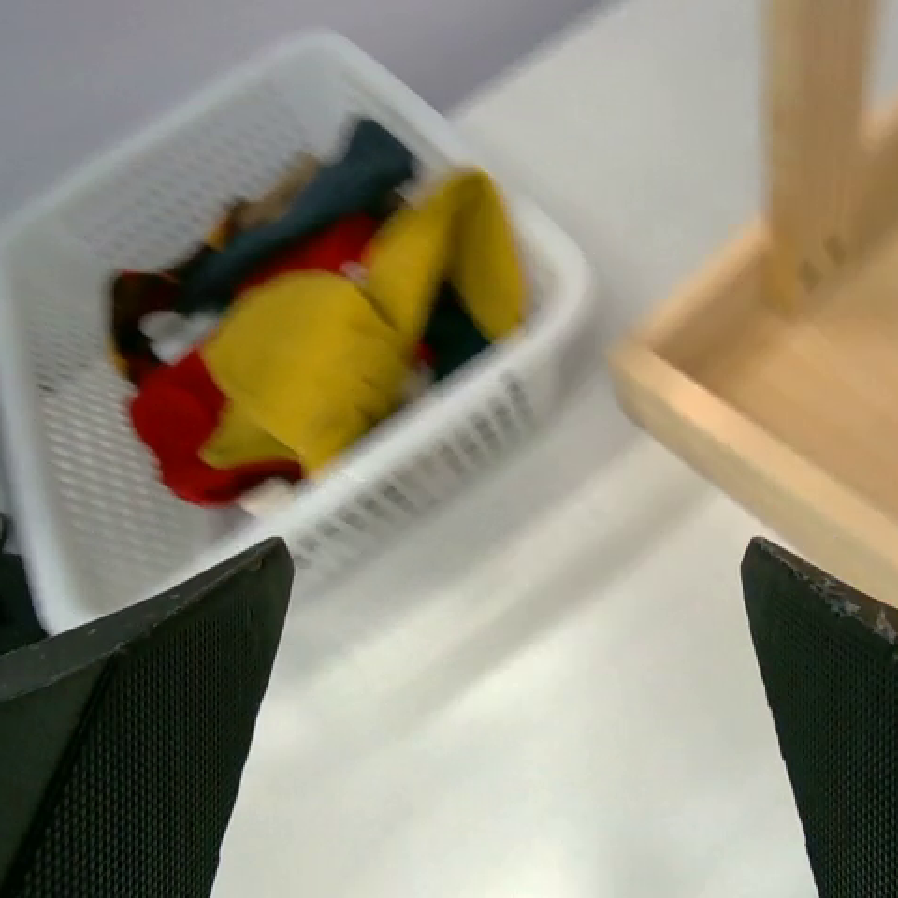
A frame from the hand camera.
<question>how far till the fingertips are even with the white basket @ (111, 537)
Don't use digits.</question>
<answer>one hundred nine millimetres</answer>
<question>Could you work out how far sideways the hand must move to line up with the white basket? Don't use digits.</question>
<answer>left one hundred ninety-three millimetres</answer>
